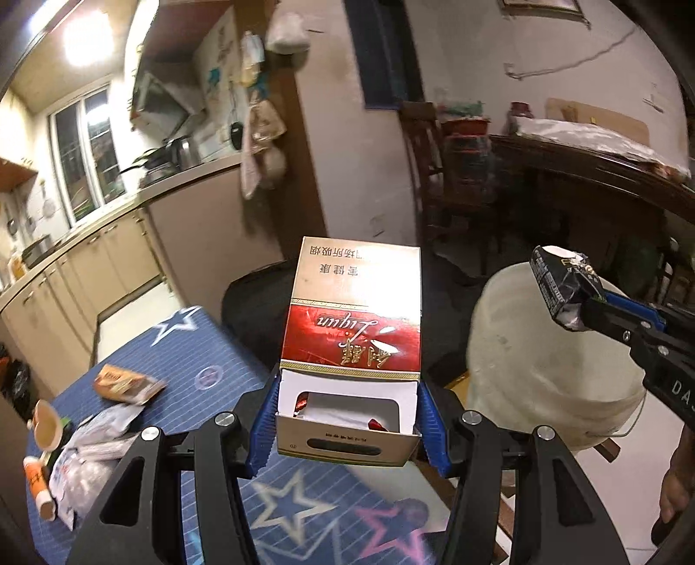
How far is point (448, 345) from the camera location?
0.707 metres

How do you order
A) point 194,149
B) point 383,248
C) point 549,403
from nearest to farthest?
1. point 383,248
2. point 549,403
3. point 194,149

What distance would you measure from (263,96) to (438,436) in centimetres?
107.5

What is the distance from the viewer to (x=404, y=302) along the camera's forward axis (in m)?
0.109

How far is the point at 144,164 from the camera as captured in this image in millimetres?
1261

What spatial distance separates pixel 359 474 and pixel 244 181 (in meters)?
0.964

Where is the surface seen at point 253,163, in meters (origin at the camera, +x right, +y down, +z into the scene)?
(-0.328, -0.466, 0.817)

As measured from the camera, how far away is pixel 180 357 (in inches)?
13.72

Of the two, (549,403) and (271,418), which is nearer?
(271,418)

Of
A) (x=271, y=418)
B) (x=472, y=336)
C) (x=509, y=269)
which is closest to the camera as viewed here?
(x=271, y=418)

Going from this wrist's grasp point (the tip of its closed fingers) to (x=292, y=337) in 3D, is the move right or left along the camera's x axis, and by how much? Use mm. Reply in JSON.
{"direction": "left", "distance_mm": 21}

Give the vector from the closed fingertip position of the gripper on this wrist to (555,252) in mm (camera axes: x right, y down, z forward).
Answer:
(142, -64, 9)

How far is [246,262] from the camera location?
43.68 inches

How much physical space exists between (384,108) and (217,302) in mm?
1178

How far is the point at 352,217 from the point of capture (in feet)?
3.603

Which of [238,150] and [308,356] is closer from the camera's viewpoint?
[308,356]

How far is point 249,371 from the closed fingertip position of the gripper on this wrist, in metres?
0.226

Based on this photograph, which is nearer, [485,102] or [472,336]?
[472,336]

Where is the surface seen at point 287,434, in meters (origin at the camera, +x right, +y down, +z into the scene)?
(-0.023, 0.054, 0.092)

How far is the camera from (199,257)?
946 mm

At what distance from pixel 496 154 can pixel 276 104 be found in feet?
2.563

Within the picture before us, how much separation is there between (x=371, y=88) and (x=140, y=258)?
2.215m

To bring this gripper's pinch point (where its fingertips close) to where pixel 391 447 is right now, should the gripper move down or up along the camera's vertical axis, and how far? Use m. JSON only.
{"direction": "down", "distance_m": 0.023}

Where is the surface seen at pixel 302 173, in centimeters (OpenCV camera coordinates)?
(-16.0, -43.5, 87.5)

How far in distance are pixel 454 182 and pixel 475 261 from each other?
0.521 meters

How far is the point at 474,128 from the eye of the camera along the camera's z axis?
124.2 centimetres

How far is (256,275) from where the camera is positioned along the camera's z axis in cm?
100.1
